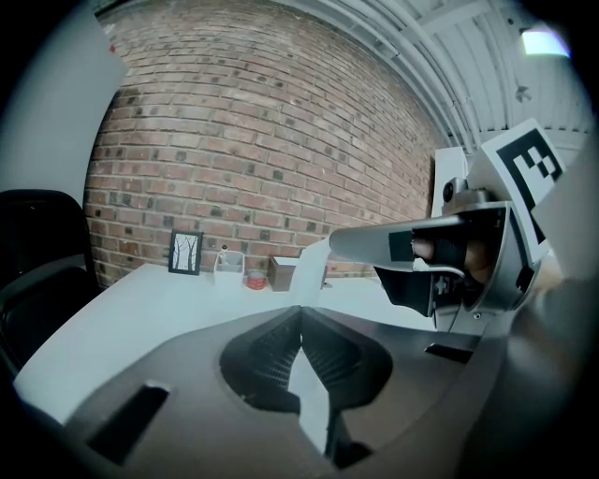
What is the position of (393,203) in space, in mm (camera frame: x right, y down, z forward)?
(601, -219, 793)

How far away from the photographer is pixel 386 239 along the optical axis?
0.271 ft

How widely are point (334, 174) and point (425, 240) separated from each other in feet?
1.998

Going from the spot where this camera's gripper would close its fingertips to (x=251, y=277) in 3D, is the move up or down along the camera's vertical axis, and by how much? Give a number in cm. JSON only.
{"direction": "down", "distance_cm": 7.8}

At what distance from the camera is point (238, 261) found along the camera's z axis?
497 mm

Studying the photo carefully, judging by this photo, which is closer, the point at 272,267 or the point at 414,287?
the point at 414,287

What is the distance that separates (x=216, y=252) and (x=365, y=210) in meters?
0.723

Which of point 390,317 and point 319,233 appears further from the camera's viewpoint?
point 319,233

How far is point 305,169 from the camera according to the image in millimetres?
544

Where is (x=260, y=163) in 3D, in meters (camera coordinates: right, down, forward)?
(-0.143, -0.275, 0.476)

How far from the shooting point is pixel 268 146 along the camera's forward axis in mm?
472

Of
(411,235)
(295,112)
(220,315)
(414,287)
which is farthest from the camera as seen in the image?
(295,112)

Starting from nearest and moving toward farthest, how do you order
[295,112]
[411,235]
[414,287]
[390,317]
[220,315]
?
[411,235] < [414,287] < [220,315] < [390,317] < [295,112]

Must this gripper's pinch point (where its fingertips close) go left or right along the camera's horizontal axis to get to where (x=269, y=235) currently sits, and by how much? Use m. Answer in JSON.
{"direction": "left", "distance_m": 0.126}

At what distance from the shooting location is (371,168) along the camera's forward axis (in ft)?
2.204

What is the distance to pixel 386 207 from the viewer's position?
0.767 m

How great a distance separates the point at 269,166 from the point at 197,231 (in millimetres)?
351

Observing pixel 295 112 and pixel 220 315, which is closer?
pixel 220 315

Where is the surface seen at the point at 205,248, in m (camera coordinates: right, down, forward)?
(-0.342, 0.039, 0.460)

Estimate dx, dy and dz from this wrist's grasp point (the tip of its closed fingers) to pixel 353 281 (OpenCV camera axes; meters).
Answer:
(0.265, 0.168, 0.564)

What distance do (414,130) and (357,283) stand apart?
129.1cm

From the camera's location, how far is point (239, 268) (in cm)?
45.6

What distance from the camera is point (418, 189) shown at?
90.4 cm

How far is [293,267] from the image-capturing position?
1.539ft

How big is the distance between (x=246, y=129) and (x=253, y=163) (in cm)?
13.6

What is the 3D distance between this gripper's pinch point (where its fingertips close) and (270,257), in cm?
43.0

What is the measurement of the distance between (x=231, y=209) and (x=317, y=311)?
0.481 metres
